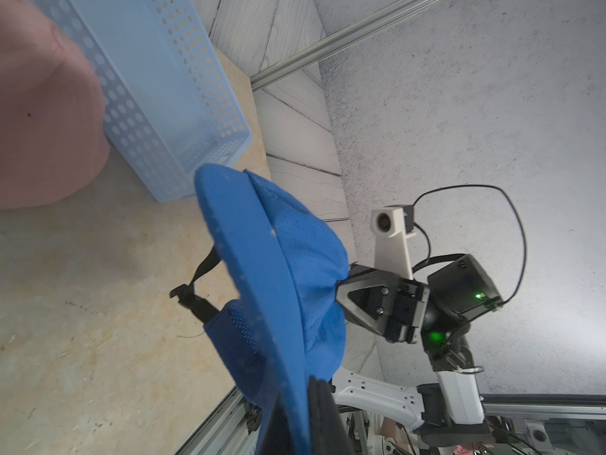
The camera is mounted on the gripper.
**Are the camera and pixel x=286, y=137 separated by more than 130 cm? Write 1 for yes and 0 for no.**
0

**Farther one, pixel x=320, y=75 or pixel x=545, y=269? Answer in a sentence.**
From the camera's viewpoint, the farther of pixel x=320, y=75 and pixel x=545, y=269 is pixel x=320, y=75.

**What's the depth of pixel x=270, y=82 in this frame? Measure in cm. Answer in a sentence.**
The distance from the camera to pixel x=270, y=82 is 78.9 cm.

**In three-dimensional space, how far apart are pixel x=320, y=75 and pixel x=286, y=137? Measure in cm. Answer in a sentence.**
The straight-line distance between pixel x=320, y=75 and pixel x=286, y=137 is 19.8 cm.

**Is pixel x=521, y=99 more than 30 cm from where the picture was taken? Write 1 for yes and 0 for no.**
1

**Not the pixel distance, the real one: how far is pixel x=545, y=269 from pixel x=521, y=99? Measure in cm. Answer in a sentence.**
From pixel x=545, y=269 to pixel x=521, y=99 it is 39.1 cm.

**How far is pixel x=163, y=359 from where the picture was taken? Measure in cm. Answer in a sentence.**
The distance from the camera to pixel x=163, y=359 is 34.4 cm.

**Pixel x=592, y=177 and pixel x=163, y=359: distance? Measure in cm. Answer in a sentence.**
The straight-line distance between pixel x=592, y=177 and pixel x=163, y=359 is 93.9 cm.

